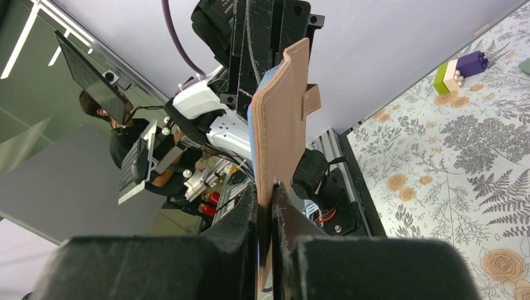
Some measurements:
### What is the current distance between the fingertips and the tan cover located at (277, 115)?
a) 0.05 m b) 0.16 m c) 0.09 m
a) 0.05 m

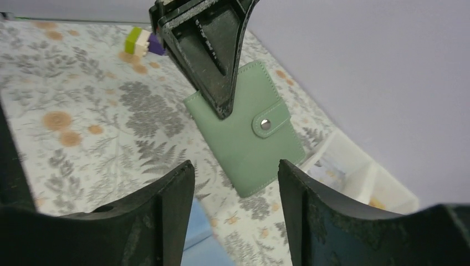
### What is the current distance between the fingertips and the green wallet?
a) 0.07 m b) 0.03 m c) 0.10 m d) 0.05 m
a) 0.07 m

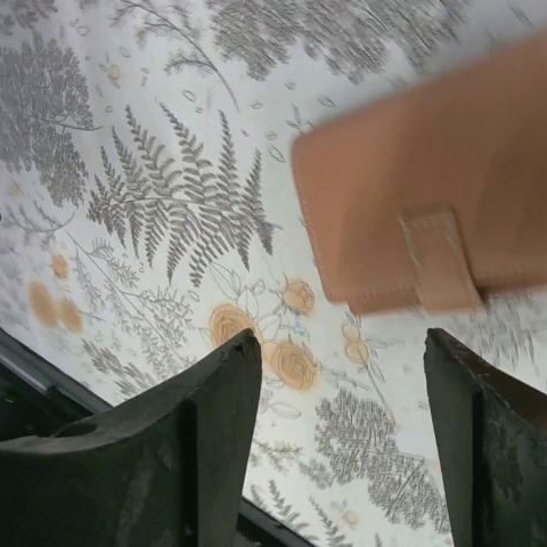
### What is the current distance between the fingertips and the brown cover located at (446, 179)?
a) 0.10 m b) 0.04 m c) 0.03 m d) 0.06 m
d) 0.06 m

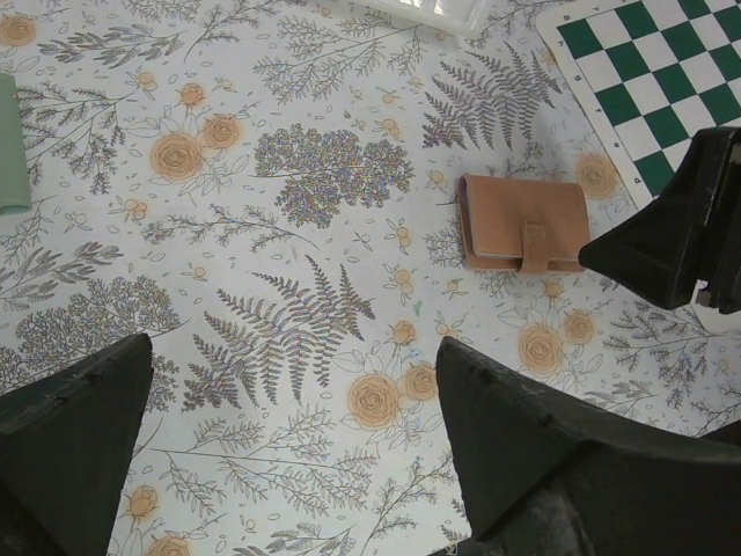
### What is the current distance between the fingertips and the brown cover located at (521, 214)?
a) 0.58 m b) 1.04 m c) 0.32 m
c) 0.32 m

